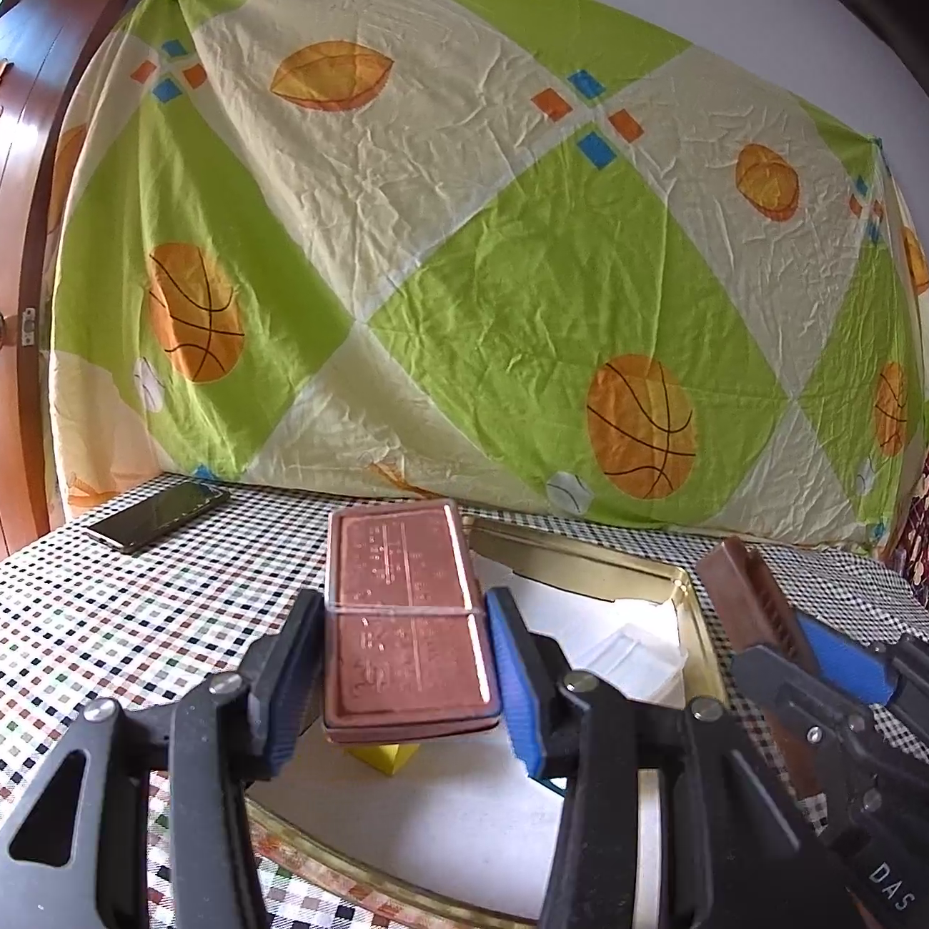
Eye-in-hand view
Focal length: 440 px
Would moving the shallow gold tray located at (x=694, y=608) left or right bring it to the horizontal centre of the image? Left.
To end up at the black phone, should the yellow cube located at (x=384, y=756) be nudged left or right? Left.
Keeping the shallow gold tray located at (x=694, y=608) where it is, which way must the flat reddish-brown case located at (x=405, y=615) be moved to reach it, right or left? Right.
